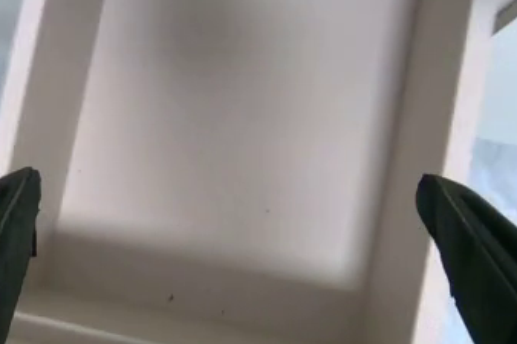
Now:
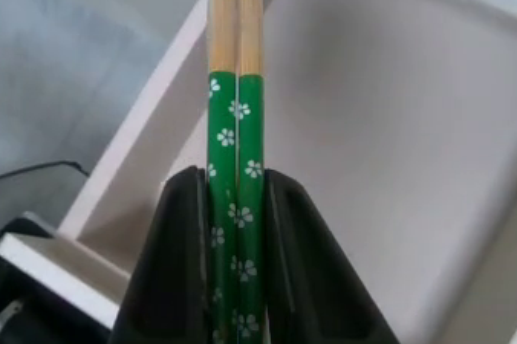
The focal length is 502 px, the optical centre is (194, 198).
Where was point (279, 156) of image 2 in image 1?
[168, 138]
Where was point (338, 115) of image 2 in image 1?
[211, 79]
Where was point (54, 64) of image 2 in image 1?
out of view
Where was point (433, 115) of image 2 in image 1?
[300, 50]
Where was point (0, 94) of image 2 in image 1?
out of view
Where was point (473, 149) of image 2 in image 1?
[347, 71]
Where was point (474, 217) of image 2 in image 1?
[369, 136]
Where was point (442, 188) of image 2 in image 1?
[332, 118]
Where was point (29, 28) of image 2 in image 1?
out of view
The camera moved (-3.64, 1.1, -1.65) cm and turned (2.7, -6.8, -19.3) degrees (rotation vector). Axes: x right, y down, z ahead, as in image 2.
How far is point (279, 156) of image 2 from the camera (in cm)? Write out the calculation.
In image 1: (168, 138)
Lens distortion: small
Without the rotation = (168, 138) rotated by (-2.7, 6.8, 19.3) degrees = (244, 166)
Shift in x = 244 - 279 = -35 px
Pixels from centre = 244 - 194 = 50 px
Depth = (focal length × move right - pixels from centre × move ahead) / shift = (502 × (-3.64) - 50 × (-1.65)) / (-35) = (-1827.28 - (-82.5)) / (-35) = -1744.78 / (-35) = 49.9 cm
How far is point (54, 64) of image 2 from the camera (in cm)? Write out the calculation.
In image 1: out of view, so can't triangulate
Depth ≈ 98.3 cm
